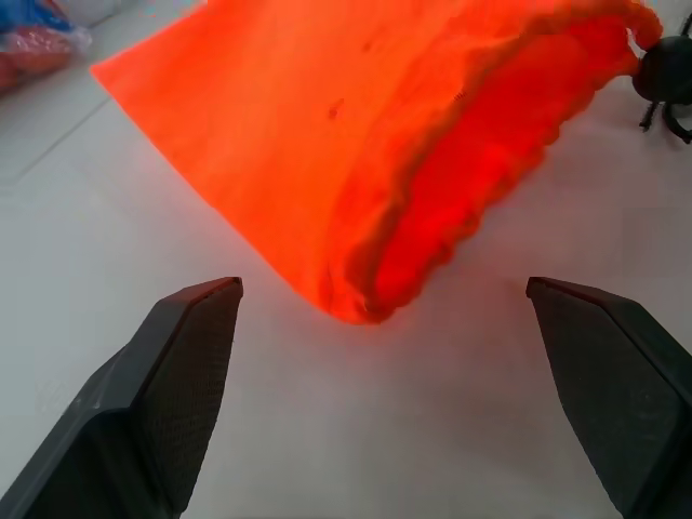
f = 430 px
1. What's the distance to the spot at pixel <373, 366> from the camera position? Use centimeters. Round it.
12 cm.
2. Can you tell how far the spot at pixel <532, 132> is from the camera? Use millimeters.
105 mm.
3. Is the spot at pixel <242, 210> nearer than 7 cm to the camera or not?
No.
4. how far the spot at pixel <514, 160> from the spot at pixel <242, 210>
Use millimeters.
88 mm.
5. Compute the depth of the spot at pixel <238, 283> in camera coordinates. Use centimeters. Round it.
10 cm.
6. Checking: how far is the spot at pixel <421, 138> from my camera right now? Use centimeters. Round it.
8 cm.
